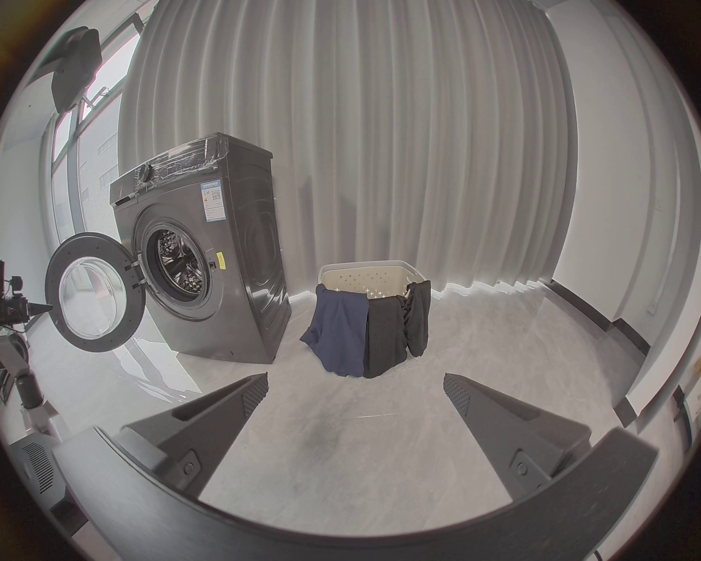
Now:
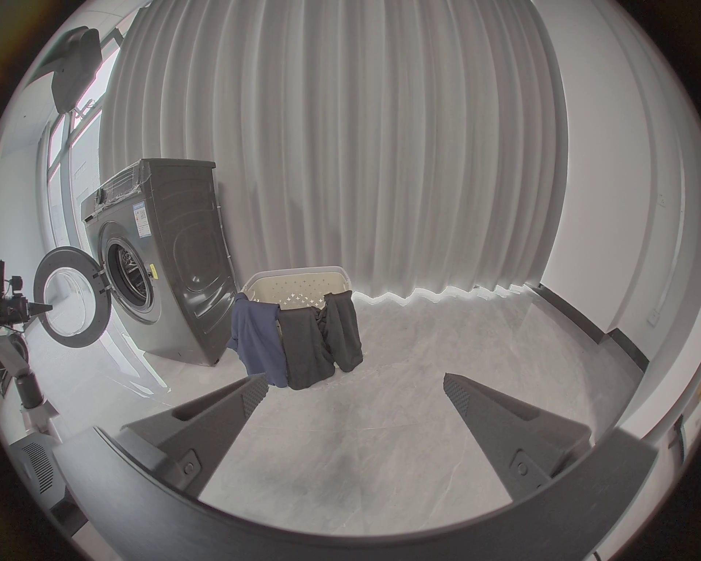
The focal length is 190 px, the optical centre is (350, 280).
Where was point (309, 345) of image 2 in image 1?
[393, 332]
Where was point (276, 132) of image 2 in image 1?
[330, 130]
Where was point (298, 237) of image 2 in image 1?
[346, 234]
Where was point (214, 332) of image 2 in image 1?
[273, 329]
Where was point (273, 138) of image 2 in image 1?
[327, 136]
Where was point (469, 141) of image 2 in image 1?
[500, 151]
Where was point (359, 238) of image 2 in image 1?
[404, 235]
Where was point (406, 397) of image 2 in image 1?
[466, 376]
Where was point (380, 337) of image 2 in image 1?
[429, 327]
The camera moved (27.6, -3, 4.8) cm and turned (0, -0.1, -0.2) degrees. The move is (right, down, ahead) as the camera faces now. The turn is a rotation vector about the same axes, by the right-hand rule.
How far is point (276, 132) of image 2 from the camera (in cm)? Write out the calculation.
Match in image 1: (330, 130)
Lens distortion: too large to triangulate
Estimated depth ≈ 78.9 cm
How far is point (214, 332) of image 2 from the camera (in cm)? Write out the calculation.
Match in image 1: (273, 329)
Lens distortion: too large to triangulate
Estimated depth ≈ 72.9 cm
